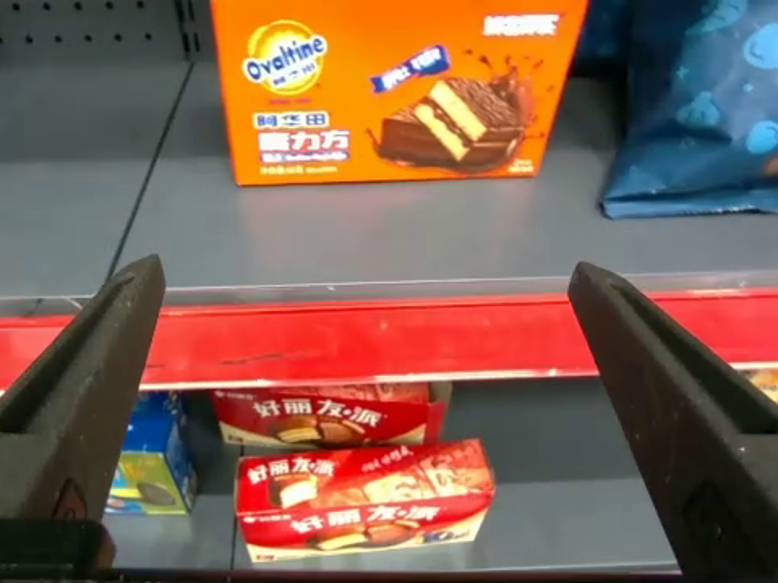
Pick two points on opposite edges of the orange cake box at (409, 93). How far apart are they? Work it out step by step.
Physical size ≈ 17.8 cm
Endpoints: (221, 93), (561, 93)
Size in the image = 561 − 221 = 340 px
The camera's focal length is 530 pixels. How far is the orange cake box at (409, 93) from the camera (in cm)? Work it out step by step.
Depth = focal length × physical size ÷ size in the image = 530 × 17.8 ÷ 340 = 27.7 cm
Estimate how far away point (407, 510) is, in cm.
50.2
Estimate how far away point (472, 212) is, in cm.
28.9
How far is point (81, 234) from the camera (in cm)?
28.0
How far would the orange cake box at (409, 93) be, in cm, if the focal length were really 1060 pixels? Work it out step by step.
Depth = focal length × physical size ÷ size in the image = 1060 × 17.8 ÷ 340 = 55.5 cm
